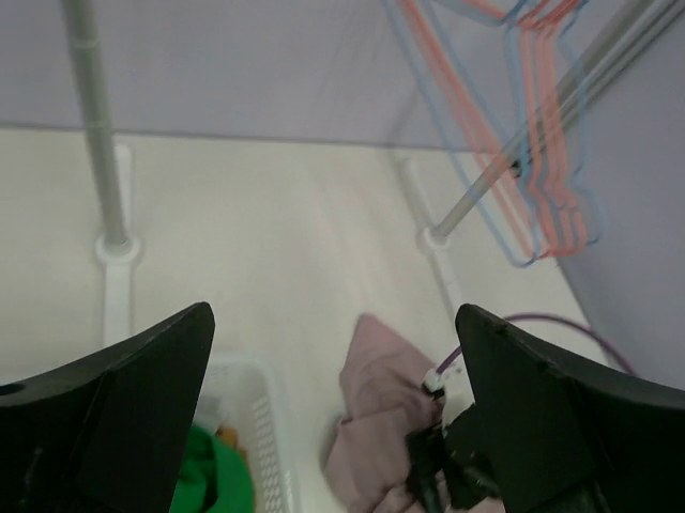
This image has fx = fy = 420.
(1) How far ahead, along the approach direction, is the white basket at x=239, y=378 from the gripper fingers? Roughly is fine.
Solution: About 13 centimeters.
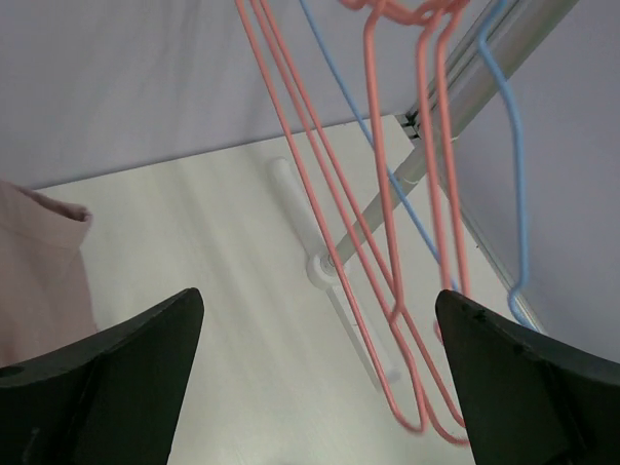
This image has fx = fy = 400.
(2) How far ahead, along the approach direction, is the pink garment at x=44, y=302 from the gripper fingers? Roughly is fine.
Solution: About 8 centimeters.
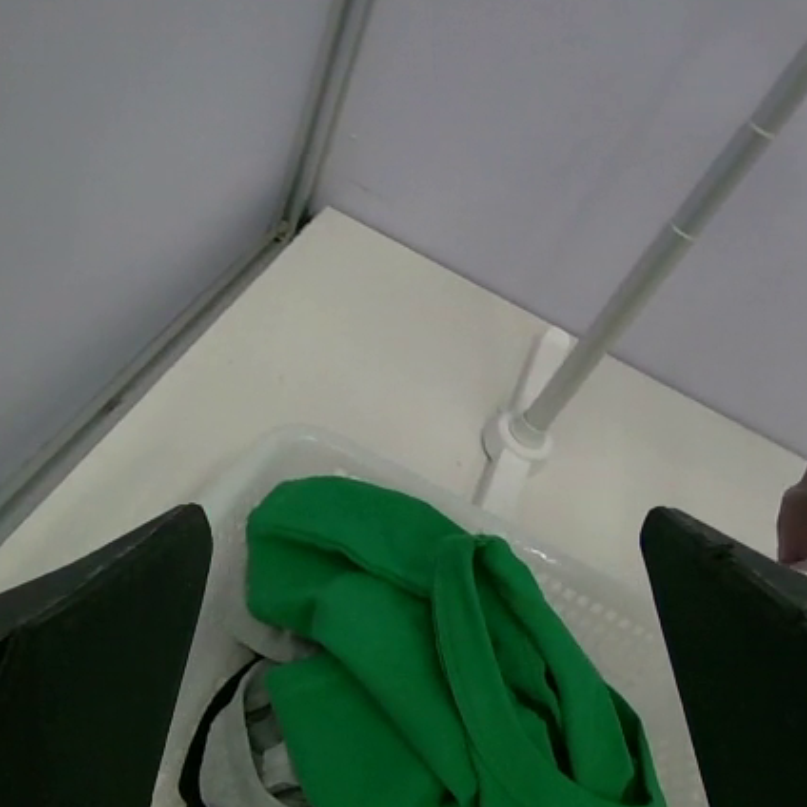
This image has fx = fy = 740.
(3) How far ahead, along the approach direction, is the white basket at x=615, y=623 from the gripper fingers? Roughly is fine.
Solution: About 14 centimeters.
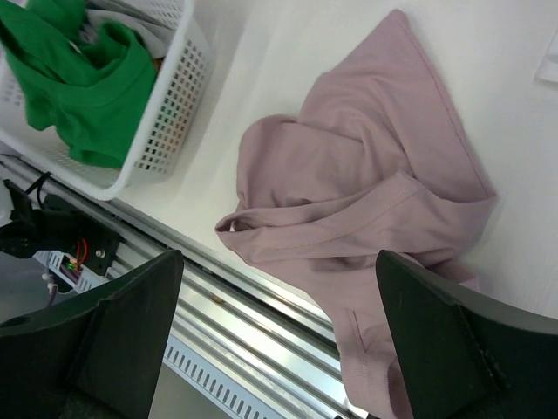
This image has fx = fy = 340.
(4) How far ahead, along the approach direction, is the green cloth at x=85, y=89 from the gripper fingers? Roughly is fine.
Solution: About 28 centimeters.
